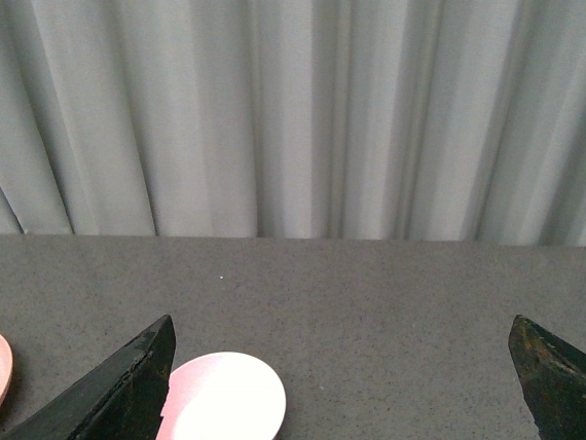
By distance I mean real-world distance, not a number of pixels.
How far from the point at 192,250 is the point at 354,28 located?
1.374 feet

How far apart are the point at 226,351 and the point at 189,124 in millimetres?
332

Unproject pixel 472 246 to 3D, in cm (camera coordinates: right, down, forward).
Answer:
(30.8, 4.5, 69.5)

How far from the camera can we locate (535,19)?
574mm

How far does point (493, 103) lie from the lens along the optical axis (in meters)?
0.59

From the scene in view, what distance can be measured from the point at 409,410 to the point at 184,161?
47.1 centimetres

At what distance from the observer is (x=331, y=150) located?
26.25 inches

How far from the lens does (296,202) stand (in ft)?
2.26

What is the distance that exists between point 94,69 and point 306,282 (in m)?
0.42

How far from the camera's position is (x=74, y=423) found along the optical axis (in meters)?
0.07

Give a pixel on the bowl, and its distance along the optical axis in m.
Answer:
(220,412), 0.411 m

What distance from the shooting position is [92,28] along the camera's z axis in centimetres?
54.2

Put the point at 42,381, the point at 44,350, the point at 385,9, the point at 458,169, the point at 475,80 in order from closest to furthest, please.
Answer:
the point at 42,381 → the point at 44,350 → the point at 385,9 → the point at 475,80 → the point at 458,169

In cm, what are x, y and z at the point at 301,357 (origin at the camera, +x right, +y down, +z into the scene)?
(1.0, 16.1, 47.5)

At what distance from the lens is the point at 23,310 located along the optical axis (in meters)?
0.55

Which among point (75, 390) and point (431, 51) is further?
point (431, 51)

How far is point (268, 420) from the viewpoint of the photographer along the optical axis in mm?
384

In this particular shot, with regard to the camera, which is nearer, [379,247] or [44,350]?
[44,350]
